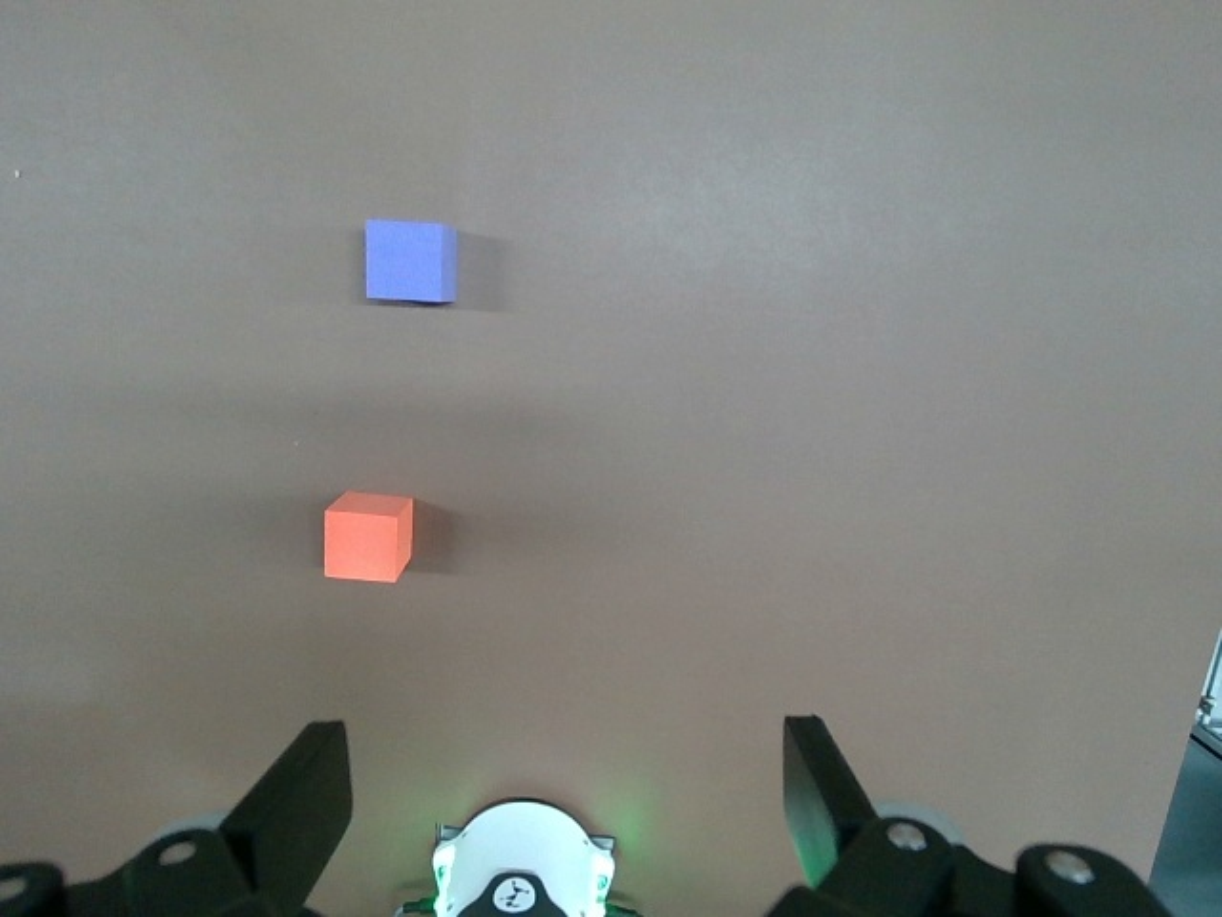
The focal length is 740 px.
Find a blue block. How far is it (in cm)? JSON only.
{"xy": [409, 256], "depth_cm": 57.1}
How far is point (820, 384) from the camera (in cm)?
65.8
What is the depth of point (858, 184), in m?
0.618
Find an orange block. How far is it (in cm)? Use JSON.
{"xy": [367, 526], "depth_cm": 62.5}
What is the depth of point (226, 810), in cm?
75.6
